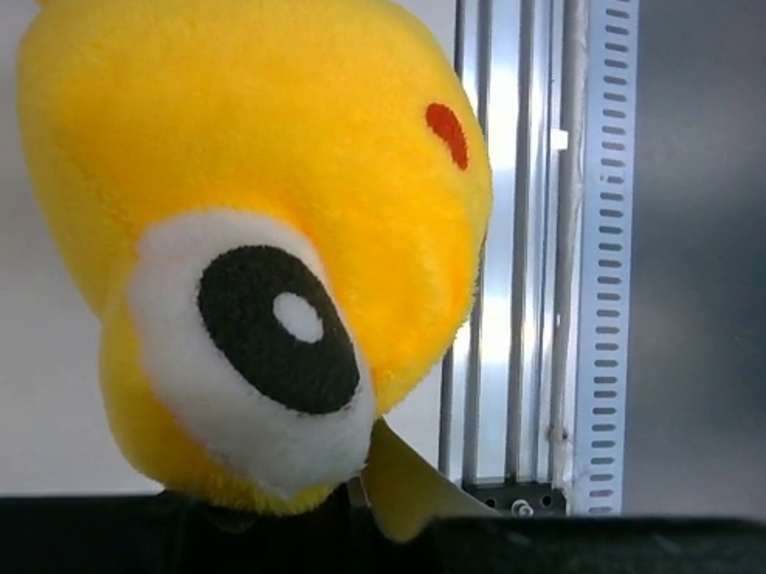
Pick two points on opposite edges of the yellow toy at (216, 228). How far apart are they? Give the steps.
True size ≈ 7.1 cm
Endpoints: (50, 228), (484, 228)
Apparent size = 484 - 50 = 434 px
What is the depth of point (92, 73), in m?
0.087
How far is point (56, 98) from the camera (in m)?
0.088
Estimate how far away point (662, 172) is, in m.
0.409
